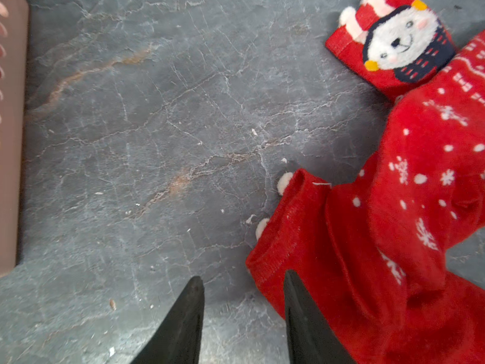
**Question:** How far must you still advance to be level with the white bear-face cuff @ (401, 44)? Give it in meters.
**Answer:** About 0.122 meters along the axis.

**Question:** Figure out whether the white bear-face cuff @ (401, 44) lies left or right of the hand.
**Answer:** Right for the white bear-face cuff @ (401, 44).

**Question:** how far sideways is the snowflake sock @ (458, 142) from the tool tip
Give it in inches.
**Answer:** Probably 5.2 inches to the right.

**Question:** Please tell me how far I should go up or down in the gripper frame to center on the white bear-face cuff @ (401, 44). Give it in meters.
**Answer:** Go 0.103 meters up.

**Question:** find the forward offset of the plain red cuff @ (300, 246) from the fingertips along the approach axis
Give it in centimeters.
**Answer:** 3.5 centimeters from the fingertips.

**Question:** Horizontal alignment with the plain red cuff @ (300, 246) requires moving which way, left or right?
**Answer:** Right!

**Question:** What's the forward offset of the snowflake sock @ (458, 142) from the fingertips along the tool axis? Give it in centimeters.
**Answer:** 5.9 centimeters or so.

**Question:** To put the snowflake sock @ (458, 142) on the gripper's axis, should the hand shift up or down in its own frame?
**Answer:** The gripper should go up.

